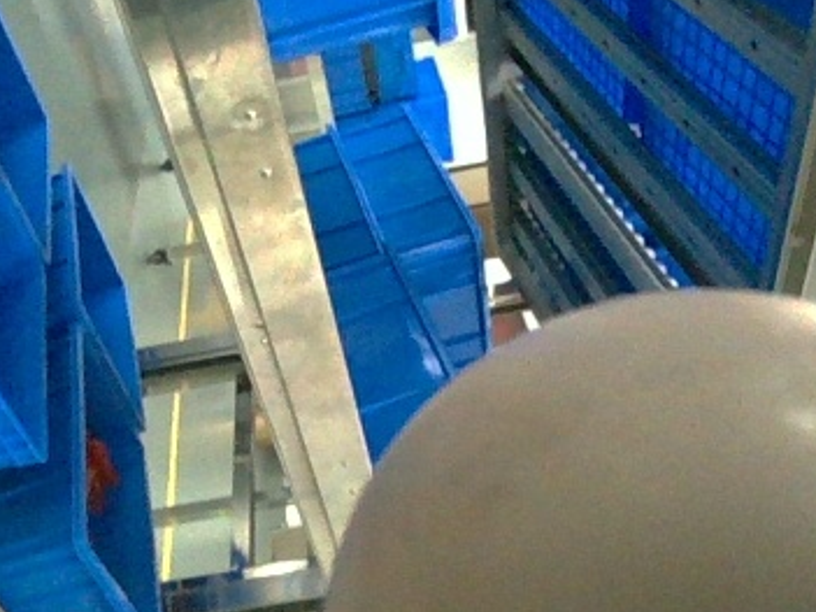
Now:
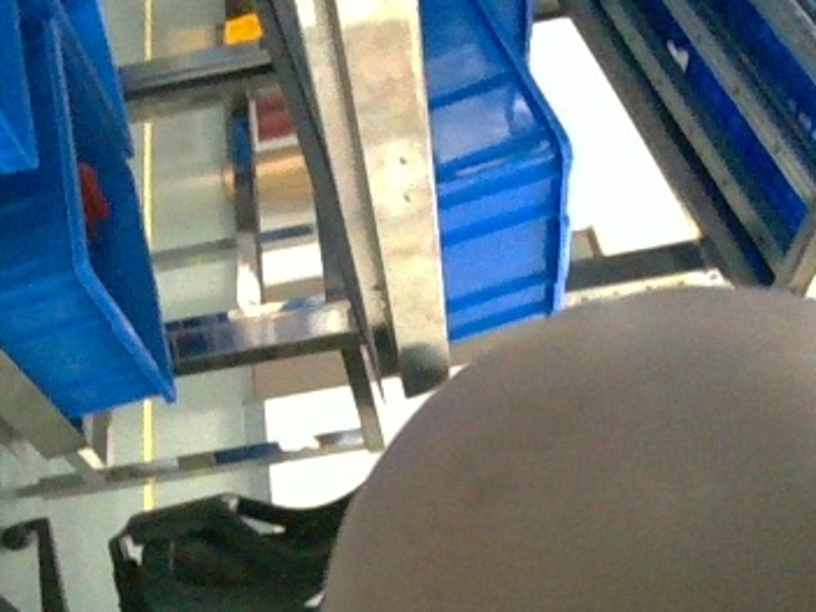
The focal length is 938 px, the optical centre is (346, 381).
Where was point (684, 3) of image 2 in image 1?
hidden
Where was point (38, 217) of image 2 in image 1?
[47, 498]
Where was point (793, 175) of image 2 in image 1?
hidden
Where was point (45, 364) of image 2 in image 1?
out of view
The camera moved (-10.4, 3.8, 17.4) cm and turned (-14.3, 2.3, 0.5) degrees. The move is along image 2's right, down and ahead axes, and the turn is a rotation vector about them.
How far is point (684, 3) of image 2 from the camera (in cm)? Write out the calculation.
In image 1: hidden, so can't triangulate
Depth ≈ 137.0 cm
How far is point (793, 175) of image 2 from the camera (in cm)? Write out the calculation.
In image 1: hidden, so can't triangulate
Depth ≈ 121.6 cm
